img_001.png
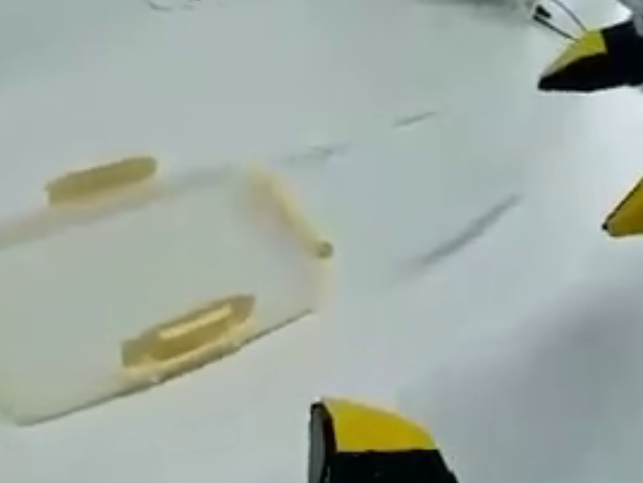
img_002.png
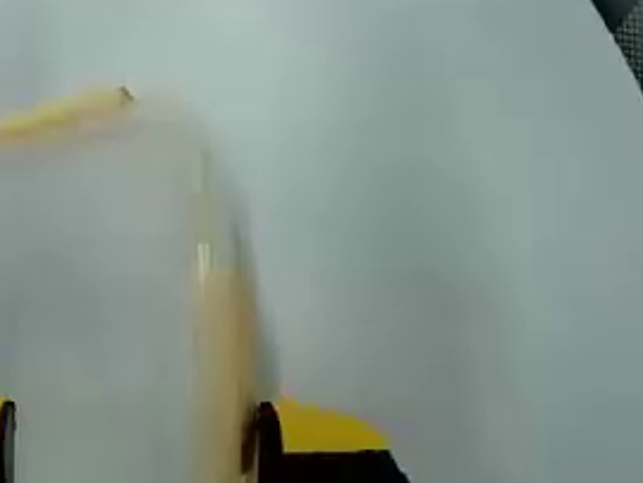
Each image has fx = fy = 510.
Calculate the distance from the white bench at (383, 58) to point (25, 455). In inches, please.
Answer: 8.9 inches
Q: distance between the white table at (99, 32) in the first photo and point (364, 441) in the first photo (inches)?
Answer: 16.6 inches
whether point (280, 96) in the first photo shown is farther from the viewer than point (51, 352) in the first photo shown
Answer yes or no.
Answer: Yes
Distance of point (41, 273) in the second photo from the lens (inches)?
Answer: 7.6 inches
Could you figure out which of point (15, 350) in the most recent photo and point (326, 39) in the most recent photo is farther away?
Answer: Point (326, 39) in the most recent photo
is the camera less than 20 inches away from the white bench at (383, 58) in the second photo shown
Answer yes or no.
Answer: Yes
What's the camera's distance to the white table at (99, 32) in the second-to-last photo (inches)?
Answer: 15.3 inches
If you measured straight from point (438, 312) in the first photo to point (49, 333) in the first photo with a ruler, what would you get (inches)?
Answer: 7.9 inches
